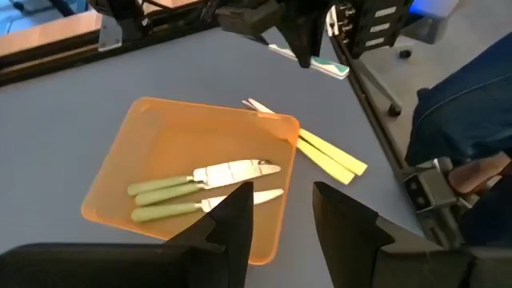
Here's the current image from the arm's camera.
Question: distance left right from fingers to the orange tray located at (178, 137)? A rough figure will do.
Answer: 6 inches to the left

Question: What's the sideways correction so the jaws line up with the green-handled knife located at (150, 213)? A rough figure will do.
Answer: 7 inches to the left

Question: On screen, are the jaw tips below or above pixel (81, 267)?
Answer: above

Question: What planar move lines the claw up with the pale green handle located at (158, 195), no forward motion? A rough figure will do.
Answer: 6 inches to the left, 6 inches down

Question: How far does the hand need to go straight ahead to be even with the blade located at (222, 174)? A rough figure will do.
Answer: 10 inches

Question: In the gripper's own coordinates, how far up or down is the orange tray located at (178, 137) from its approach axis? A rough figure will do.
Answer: 3 inches down

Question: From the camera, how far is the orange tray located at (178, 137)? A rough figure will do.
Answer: 17 inches

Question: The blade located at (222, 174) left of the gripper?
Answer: yes

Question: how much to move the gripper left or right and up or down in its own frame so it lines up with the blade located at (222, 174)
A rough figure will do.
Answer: 3 inches to the left, 5 inches down

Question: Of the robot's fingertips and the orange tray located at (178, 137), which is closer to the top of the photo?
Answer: the orange tray located at (178, 137)

